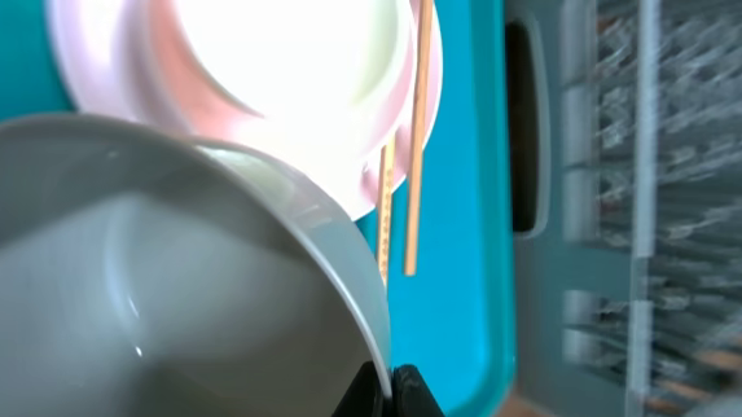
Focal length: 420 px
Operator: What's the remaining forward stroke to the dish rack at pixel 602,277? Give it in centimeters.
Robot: about 16.4 cm
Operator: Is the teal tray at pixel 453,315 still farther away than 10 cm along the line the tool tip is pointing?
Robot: yes
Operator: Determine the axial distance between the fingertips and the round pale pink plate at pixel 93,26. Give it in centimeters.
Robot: about 12.2 cm
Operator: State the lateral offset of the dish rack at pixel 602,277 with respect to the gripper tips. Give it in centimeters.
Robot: 14.0 cm to the right
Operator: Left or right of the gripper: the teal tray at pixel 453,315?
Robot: right
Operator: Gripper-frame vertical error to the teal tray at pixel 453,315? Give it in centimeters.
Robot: 12.0 cm down
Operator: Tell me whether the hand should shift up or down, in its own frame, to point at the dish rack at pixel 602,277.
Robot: down
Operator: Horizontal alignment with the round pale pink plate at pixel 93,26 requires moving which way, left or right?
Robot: left
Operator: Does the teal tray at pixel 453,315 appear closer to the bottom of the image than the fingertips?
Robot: no
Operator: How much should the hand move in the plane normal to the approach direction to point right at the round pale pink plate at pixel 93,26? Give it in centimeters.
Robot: 12.2 cm to the left, then 7.4 cm up
